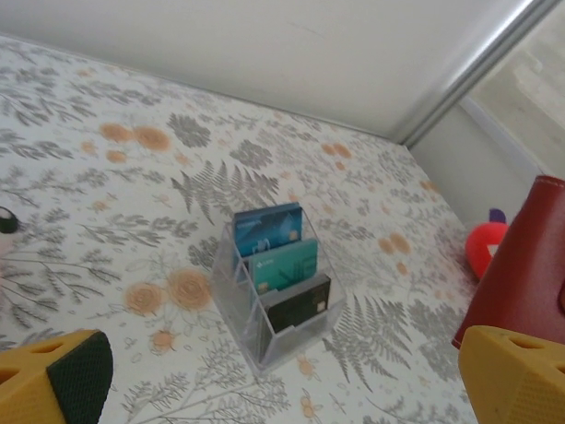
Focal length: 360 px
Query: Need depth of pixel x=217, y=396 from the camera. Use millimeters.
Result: Approx. 276 millimeters.
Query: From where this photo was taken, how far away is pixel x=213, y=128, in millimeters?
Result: Approx. 496 millimeters.
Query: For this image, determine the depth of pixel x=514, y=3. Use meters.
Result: Approx. 0.707 meters.
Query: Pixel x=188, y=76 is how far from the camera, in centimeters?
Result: Approx. 58.4 centimeters.
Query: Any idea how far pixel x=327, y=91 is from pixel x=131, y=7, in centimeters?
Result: Approx. 38.4 centimeters.
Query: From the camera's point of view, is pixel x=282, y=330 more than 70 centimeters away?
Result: Nope.
